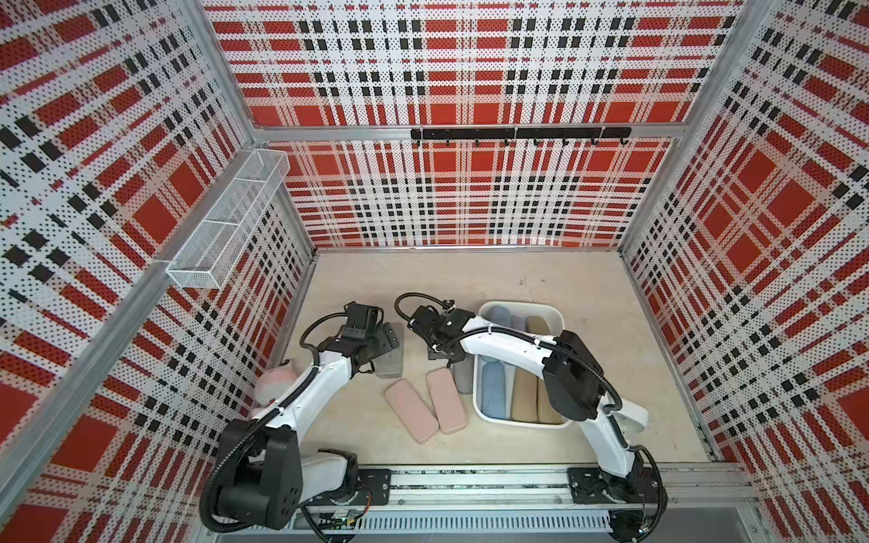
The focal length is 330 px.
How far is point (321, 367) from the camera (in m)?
0.556
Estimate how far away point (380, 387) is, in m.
0.902
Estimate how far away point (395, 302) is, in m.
0.779
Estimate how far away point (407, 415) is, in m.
0.836
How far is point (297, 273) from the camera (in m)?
1.203
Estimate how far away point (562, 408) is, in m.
0.544
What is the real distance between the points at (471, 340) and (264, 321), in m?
0.708
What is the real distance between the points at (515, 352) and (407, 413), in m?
0.415
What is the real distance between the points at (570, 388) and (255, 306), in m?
0.869
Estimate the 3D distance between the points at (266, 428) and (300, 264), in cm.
90.6
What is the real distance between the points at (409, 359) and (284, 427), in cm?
53.2
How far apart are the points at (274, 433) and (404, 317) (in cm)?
34.1
